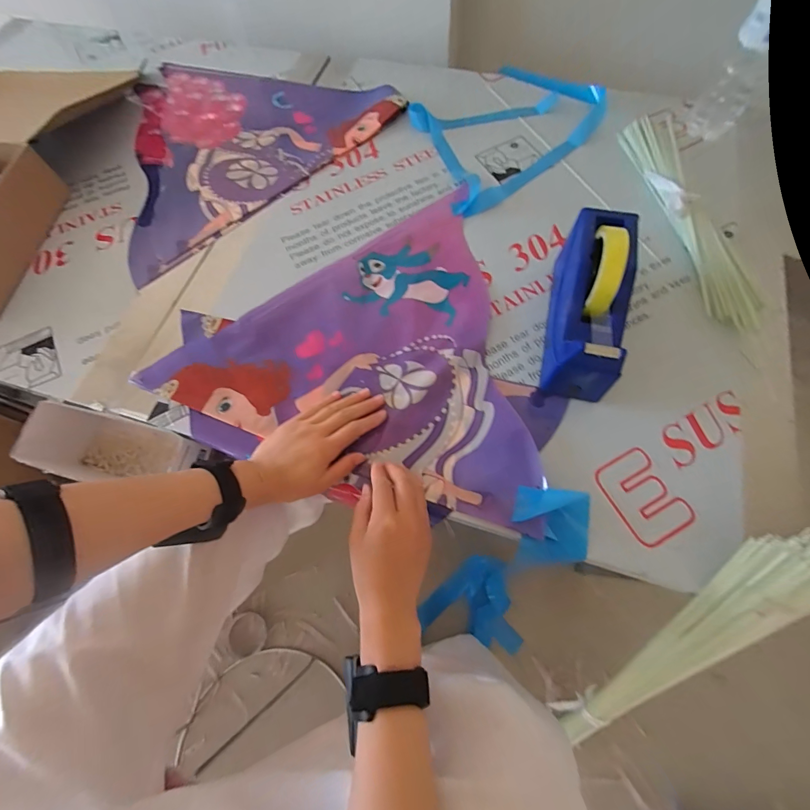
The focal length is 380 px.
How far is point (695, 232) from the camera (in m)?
0.52
